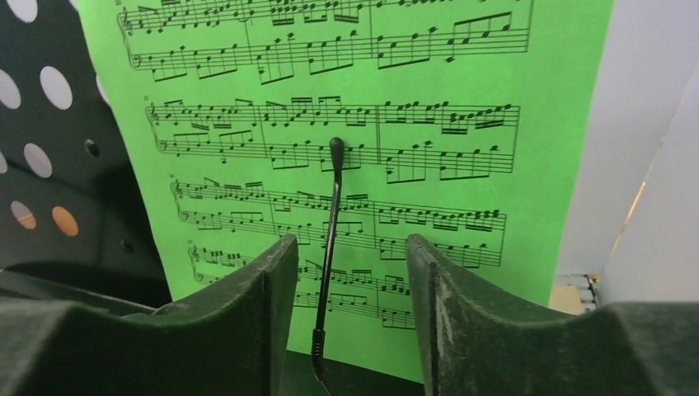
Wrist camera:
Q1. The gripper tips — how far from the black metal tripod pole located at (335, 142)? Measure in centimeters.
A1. about 4.1 cm

